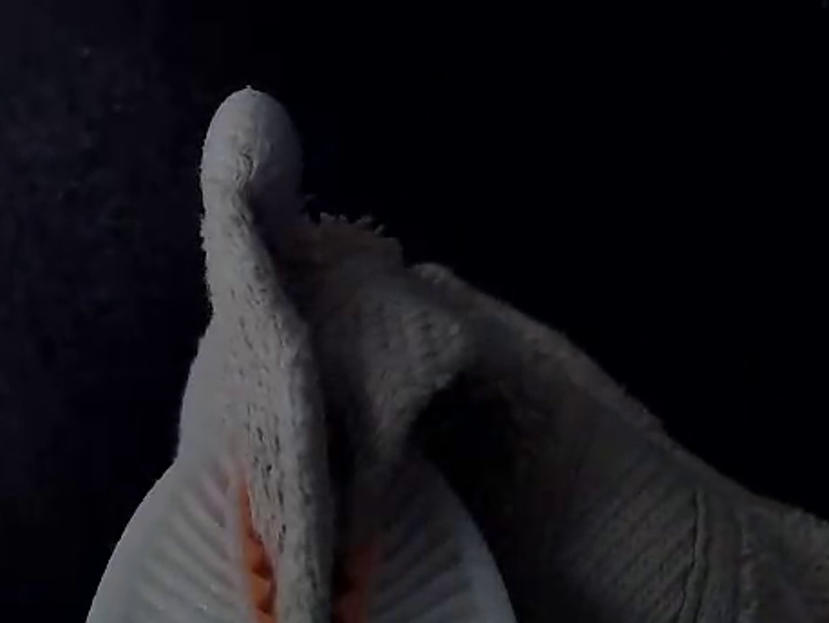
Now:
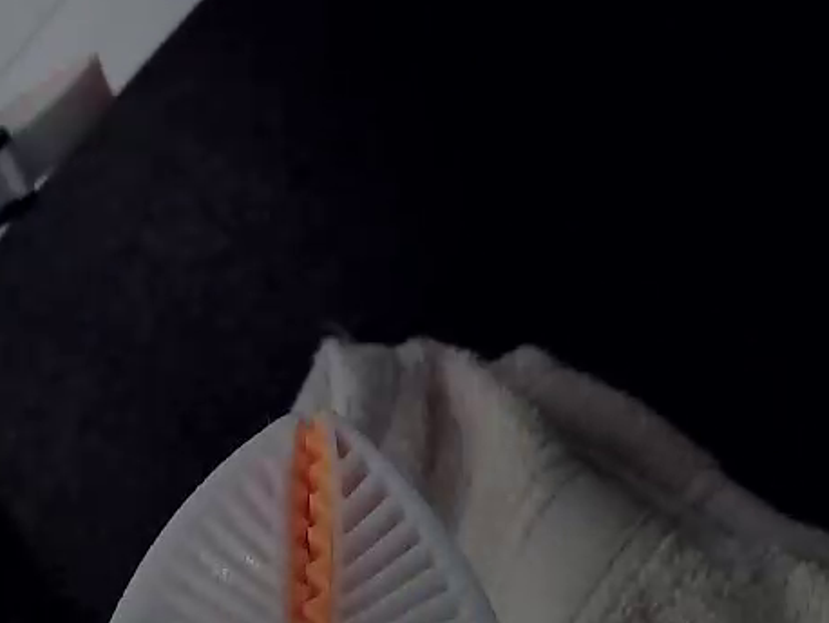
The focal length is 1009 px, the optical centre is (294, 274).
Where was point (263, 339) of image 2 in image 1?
[130, 247]
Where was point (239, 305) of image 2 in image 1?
[105, 208]
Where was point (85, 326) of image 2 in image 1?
out of view
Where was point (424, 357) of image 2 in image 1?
moved
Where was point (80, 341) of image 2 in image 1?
out of view
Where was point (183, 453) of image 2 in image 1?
[45, 379]
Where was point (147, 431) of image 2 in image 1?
[7, 354]
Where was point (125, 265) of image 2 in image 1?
out of view
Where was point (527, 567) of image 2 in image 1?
hidden
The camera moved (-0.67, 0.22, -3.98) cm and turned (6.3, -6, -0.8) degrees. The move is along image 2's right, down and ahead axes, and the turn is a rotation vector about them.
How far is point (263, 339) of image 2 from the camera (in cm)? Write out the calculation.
Same point in image 1: (130, 247)
Lens distortion: small
With the camera's turn undone = (130, 247) rotated by (-6.3, 6, 0.8) degrees = (236, 356)
Shift in x = 236 - 263 = -27 px
Pixels from centre = 236 - 294 = -58 px
Depth = (focal length × move right - pixels from centre × move ahead) / shift = (1009 × (-0.67) - (-58) × (-3.98)) / (-27) = (-676.03 - 230.84) / (-27) = -906.87 / (-27) = 33.6 cm
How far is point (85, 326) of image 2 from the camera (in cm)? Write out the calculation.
Same point in image 1: out of view, so can't triangulate
Depth by eye ≈ 40.1 cm
